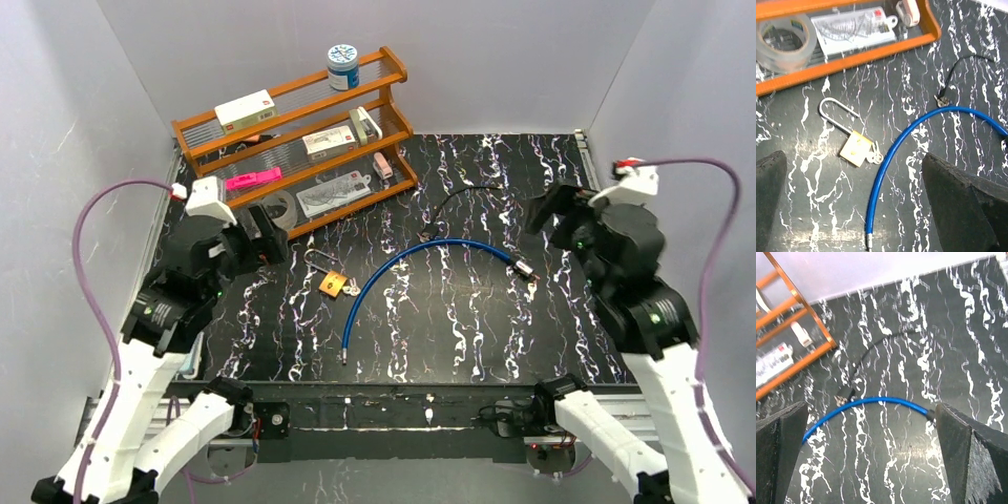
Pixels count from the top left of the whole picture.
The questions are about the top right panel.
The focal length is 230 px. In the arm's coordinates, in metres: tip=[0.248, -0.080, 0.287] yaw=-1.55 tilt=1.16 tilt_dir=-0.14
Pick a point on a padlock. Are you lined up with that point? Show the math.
Padlock: at (855, 149)
Where the gripper would land, going straight down: (801, 174)
Error right in the image ≈ 0.098 m
Error up in the image ≈ 0.049 m
Image right, in the arm's axes = (cos(yaw), sin(yaw)) = (cos(-1.55), sin(-1.55)) = (0.021, -1.000)
Image up, in the arm's axes = (-sin(yaw), cos(yaw)) = (1.000, 0.021)
Move = error right × image right + error up × image up = 0.098 × (0.021, -1.000) + 0.049 × (1.000, 0.021) = (0.051, -0.097) m
Goal = tip + move = (0.248, -0.080) + (0.051, -0.097) = (0.299, -0.177) m
Length of the move = √(0.051² + (-0.097)²) = 0.110 m
Lined up (within 0.02 m)? 0.110 ≥ 0.02, so no
